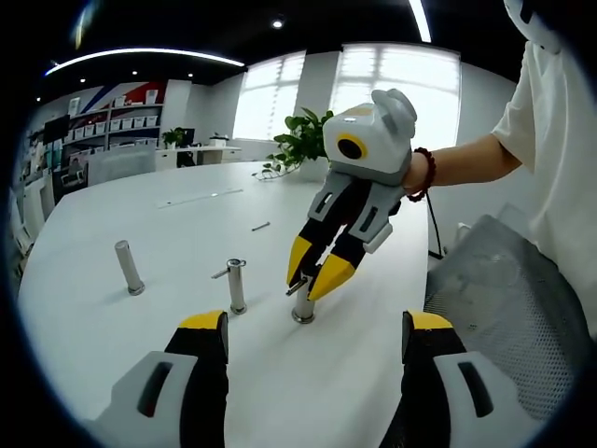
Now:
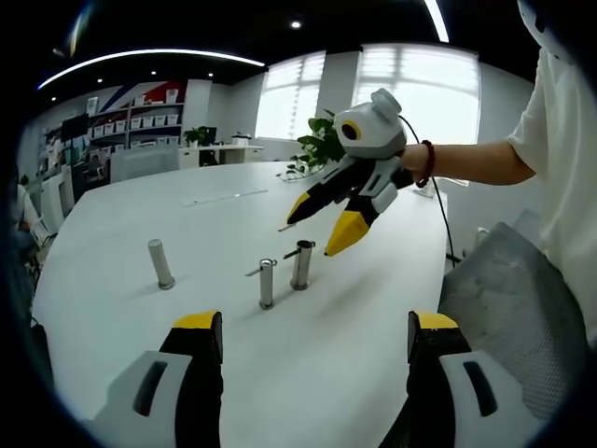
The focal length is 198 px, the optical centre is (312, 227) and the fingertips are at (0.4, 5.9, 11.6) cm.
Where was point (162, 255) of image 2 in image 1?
[130, 258]
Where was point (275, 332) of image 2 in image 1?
[249, 339]
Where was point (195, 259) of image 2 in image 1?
[165, 262]
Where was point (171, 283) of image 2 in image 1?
[140, 288]
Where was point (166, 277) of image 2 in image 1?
[135, 282]
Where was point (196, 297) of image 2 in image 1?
[166, 302]
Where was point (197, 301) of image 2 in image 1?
[167, 306]
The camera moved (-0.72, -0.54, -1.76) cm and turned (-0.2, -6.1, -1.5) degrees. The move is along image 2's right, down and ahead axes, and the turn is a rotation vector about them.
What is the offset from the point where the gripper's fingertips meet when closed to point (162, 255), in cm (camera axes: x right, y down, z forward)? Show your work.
In image 1: (130, 258)
Lens distortion: too large to triangulate
Estimated depth ~ 18.7 cm
Right of the camera ~ -18.2 cm
Down from the camera ~ 3.4 cm
Offset = (right, down, depth) - fingertips = (-18.2, 3.4, 18.7) - (0.4, 5.9, 11.6) = (-18.6, -2.5, 7.1) cm
Between the fingers? no
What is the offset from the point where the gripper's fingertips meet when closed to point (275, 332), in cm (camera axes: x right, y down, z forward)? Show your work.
In image 1: (249, 339)
Lens distortion: too large to triangulate
Estimated depth ~ 18.3 cm
Right of the camera ~ -3.9 cm
Down from the camera ~ 11.0 cm
Offset = (right, down, depth) - fingertips = (-3.9, 11.0, 18.3) - (0.4, 5.9, 11.6) = (-4.3, 5.1, 6.7) cm
Between the fingers? no
